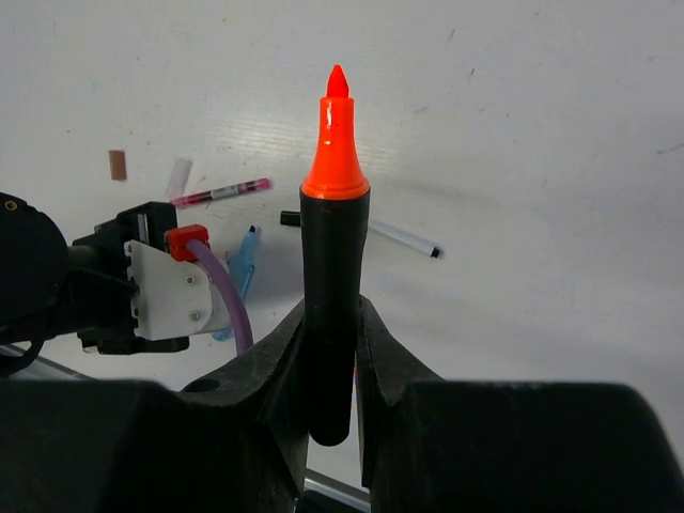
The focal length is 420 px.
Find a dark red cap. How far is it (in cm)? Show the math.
Position in the image: (118, 164)
Endpoints: (116, 149), (119, 180)
Span in the image = √((119 - 116)² + (180 - 149)²) = 31 px
Actual span ≈ 3.3 cm
Distance from the camera = focal length · actual span / span in the image = 420 · 3.3 / 31 = 44.7 cm
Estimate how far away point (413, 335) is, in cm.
35.7
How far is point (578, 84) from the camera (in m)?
0.306
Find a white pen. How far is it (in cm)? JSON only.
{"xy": [404, 238], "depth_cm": 35.2}
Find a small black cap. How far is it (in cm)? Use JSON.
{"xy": [289, 218], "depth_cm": 37.5}
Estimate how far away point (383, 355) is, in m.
0.091
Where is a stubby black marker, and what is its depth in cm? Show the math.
Position in the image: (331, 278)
Endpoints: (302, 255), (362, 255)
Span in the image = 362 - 302 = 60 px
Actual span ≈ 1.5 cm
Distance from the camera = focal length · actual span / span in the image = 420 · 1.5 / 60 = 10.5 cm
